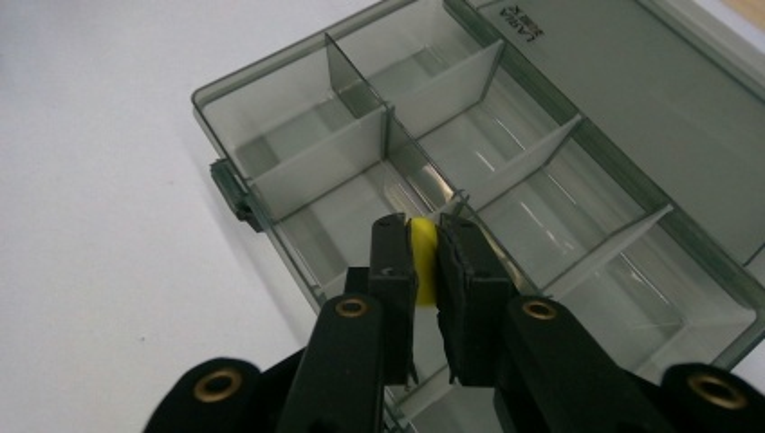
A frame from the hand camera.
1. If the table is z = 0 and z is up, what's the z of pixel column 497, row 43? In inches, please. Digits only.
1.6
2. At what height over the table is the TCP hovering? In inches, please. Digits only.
2.6
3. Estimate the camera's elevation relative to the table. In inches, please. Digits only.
6.8
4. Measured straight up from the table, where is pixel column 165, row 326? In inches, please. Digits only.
0.0
